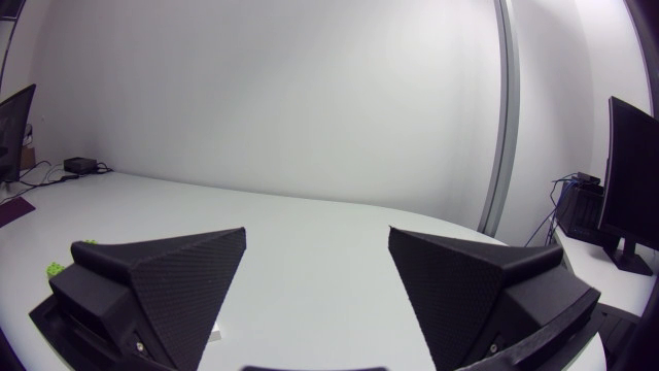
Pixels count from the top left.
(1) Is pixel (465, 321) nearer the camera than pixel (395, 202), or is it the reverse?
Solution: pixel (465, 321)
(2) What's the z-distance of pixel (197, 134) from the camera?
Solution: approx. 76.6 centimeters
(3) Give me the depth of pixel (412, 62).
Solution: approx. 70.6 centimeters
